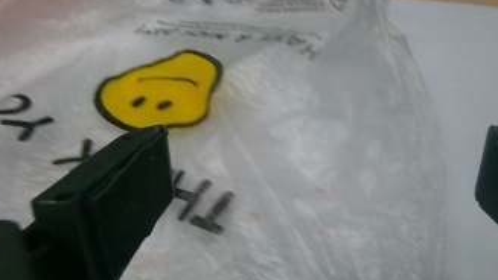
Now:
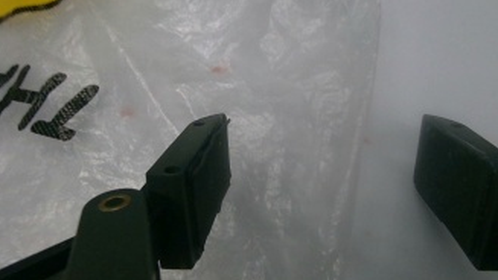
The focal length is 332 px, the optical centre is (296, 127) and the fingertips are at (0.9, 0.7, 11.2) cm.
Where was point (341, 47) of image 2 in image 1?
[417, 187]
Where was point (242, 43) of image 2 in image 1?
[340, 172]
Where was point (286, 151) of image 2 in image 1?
[382, 262]
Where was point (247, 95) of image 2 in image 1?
[346, 213]
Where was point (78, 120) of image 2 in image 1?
[222, 218]
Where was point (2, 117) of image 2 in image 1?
[167, 209]
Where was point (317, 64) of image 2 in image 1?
[401, 198]
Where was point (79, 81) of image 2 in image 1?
[221, 187]
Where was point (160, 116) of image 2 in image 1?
[288, 224]
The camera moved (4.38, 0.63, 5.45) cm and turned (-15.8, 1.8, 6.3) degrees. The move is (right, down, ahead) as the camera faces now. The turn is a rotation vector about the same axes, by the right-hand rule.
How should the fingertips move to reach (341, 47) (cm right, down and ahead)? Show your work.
Same point in image 1: (417, 187)
Lens distortion: small
Without the rotation = (417, 187) rotated by (15.8, -1.8, -6.3) degrees = (405, 82)
Parallax in x = 405 − 341 = 64 px
Pixels from centre = 405 − 296 = 109 px
Depth = (focal length × move right − pixels from centre × move ahead) ÷ parallax = (332 × 4.38 − 109 × 5.45) ÷ 64 = (1454.16 − 594.05) ÷ 64 = 860.11 ÷ 64 = 13.4 cm
Right of the camera = (x − centre x) × depth ÷ focal length = (341 − 296) × 13.4 ÷ 332 = 1.8 cm
Down from the camera = (y − centre y) × depth ÷ focal length = (47 − 127) × 13.4 ÷ 332 = -3.2 cm
From the fingertips = (right, down, depth) − fingertips = (1.8, -3.2, 13.4) − (0.9, 0.7, 11.2) = (0.9, -3.9, 2.2) cm
Between the fingers? no
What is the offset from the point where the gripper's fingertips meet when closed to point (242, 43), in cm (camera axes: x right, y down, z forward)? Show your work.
Same point in image 1: (340, 172)
Lens distortion: small
Without the rotation = (340, 172) rotated by (15.8, -1.8, -6.3) degrees = (329, 75)
Parallax in x = 329 − 242 = 87 px
Pixels from centre = 329 − 296 = 33 px
Depth = (focal length × move right − pixels from centre × move ahead) ÷ parallax = (332 × 4.38 − 33 × 5.45) ÷ 87 = (1454.16 − 179.85) ÷ 87 = 1274.31 ÷ 87 = 14.6 cm
Right of the camera = (x − centre x) × depth ÷ focal length = (242 − 296) × 14.6 ÷ 332 = -2.4 cm
Down from the camera = (y − centre y) × depth ÷ focal length = (43 − 127) × 14.6 ÷ 332 = -3.7 cm
From the fingertips = (right, down, depth) − fingertips = (-2.4, -3.7, 14.6) − (0.9, 0.7, 11.2) = (-3.3, -4.4, 3.4) cm
Between the fingers? no
